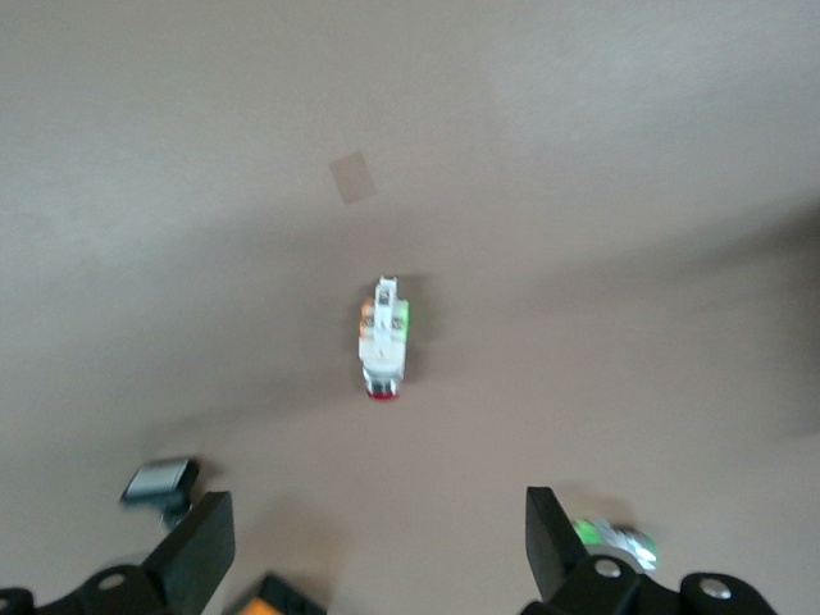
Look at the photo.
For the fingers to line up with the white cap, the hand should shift 18.7 centimetres left.
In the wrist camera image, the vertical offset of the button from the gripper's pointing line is 3.0 centimetres up.
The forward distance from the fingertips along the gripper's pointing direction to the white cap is 21.2 centimetres.
